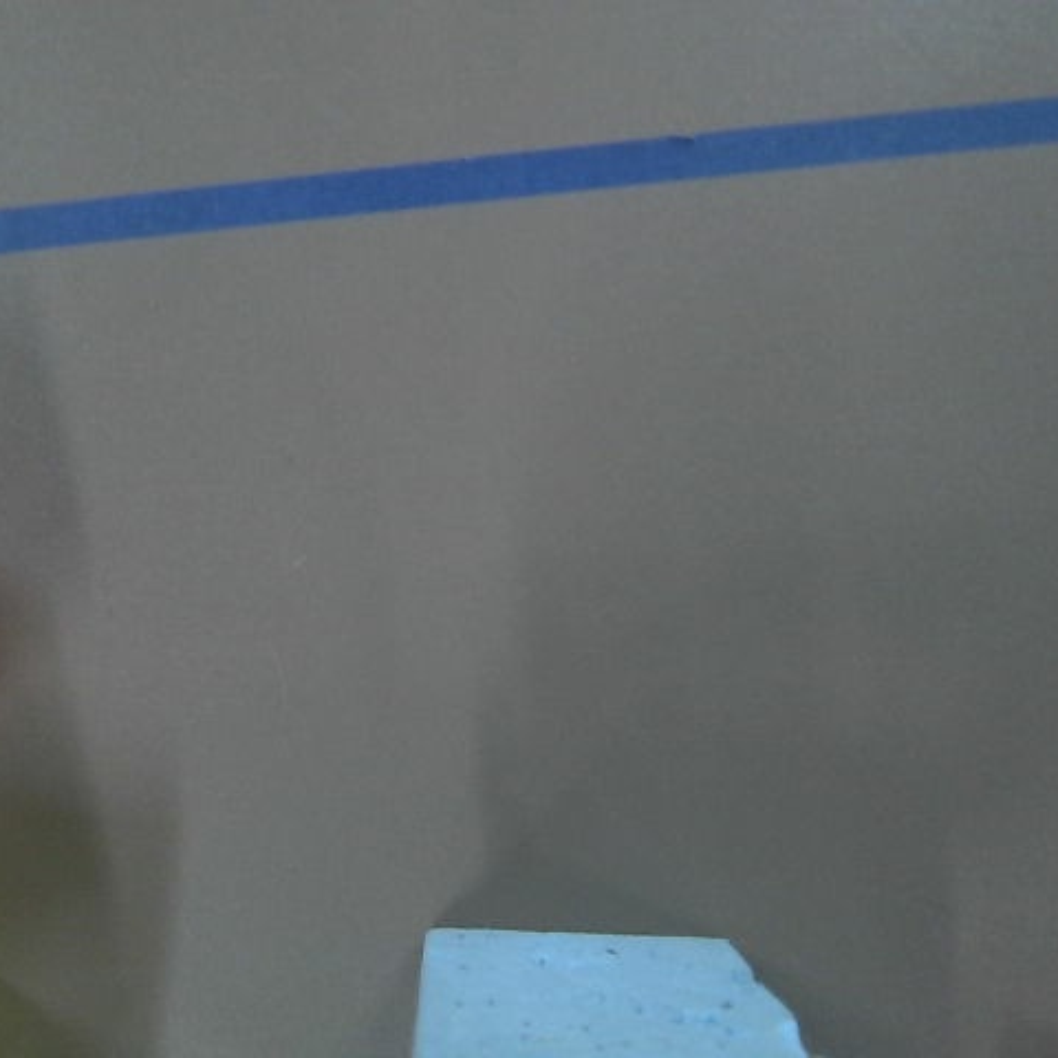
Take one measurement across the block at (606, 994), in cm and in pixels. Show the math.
Physical span: about 6.1 cm
Edges: (419, 994), (770, 994)
Span in pixels = 770 - 419 = 351 px
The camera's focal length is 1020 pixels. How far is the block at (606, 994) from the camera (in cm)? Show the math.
Depth = focal length * physical span / span in pixels = 1020 * 6.1 / 351 = 17.7 cm
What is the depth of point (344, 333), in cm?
21.7
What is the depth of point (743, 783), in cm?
20.5
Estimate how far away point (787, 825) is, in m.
0.20
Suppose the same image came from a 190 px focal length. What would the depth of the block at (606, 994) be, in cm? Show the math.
Depth = focal length * physical span / span in pixels = 190 * 6.1 / 351 = 3.3 cm
